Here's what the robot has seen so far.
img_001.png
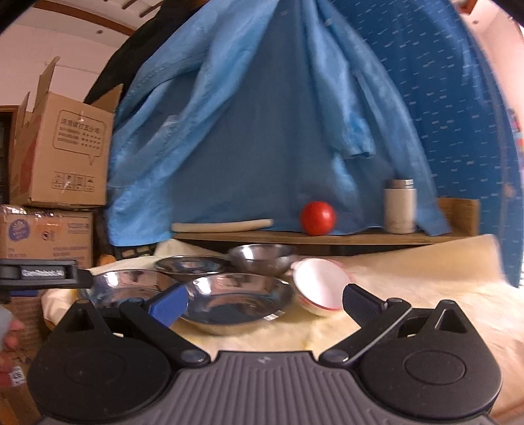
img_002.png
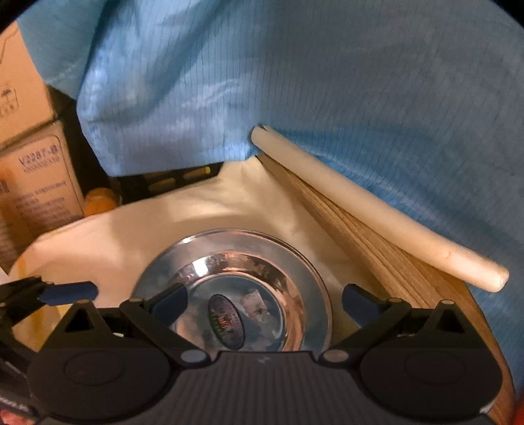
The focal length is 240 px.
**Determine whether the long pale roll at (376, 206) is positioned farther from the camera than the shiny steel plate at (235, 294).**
no

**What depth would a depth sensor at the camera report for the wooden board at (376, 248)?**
Depth: 149 millimetres.

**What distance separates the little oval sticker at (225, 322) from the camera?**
The depth is 184 millimetres.

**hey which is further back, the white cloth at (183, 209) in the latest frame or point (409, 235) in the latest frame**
I think the white cloth at (183, 209) in the latest frame.

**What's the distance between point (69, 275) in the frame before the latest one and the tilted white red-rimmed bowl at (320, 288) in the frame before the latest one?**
About 276 millimetres apart.

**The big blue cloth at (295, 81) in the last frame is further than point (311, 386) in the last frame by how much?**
123 millimetres farther.

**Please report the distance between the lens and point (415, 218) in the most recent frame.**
157 millimetres, roughly.

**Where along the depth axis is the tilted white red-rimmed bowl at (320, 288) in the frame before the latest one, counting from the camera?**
Depth: 298 millimetres.

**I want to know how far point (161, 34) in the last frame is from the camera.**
Roughly 101 millimetres from the viewpoint.

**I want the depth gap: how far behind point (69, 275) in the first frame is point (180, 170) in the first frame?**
That's about 411 millimetres.

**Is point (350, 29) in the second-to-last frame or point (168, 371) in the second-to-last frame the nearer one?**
That's point (168, 371) in the second-to-last frame.

